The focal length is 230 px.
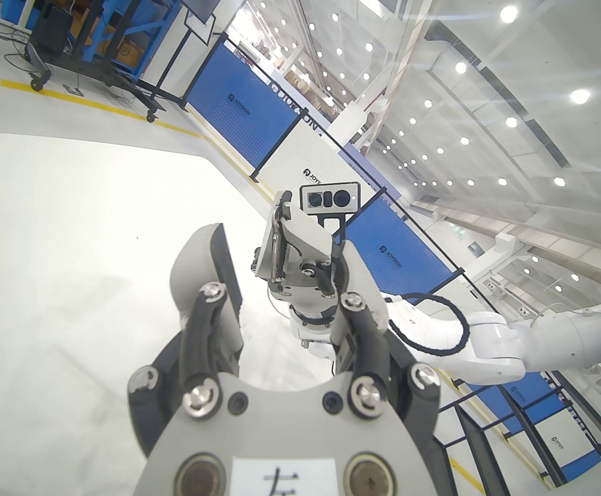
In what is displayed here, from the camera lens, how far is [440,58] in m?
3.801

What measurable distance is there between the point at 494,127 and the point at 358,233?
3751 mm

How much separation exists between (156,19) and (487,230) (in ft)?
24.374

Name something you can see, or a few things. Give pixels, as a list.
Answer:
- key (276, 249)

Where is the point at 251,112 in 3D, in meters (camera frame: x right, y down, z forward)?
(-0.530, -1.767, 2.886)

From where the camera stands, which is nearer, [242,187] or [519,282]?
[242,187]

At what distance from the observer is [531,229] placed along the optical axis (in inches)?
186.10

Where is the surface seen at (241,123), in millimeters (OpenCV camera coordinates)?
(-686, -1662, 2954)

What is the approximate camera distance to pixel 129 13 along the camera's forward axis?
1.551 meters

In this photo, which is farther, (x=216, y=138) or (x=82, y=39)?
(x=216, y=138)

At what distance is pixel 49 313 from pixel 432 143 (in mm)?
7022

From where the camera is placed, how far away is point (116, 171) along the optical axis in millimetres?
353

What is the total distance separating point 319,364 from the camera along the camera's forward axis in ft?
1.391

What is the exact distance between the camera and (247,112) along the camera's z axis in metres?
2.898

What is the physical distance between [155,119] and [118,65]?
666 mm

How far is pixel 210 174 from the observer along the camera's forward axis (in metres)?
0.613

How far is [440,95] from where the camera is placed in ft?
14.160

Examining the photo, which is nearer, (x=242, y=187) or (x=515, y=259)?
(x=242, y=187)
